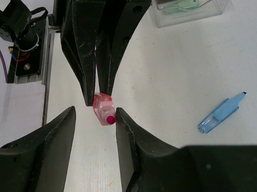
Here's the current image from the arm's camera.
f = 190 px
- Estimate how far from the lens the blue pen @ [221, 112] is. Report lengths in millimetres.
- Close to 347mm.
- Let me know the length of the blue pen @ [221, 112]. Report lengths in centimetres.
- It's about 11.8cm long.
